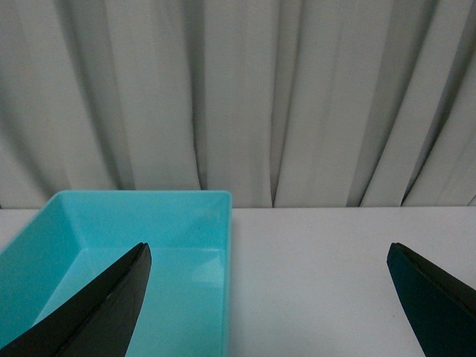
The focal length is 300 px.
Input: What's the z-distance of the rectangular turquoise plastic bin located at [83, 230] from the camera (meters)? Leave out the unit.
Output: 0.433
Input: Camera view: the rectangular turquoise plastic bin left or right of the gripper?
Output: left
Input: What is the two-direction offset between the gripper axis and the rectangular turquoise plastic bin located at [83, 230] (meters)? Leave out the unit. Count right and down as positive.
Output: -0.234, 0.207
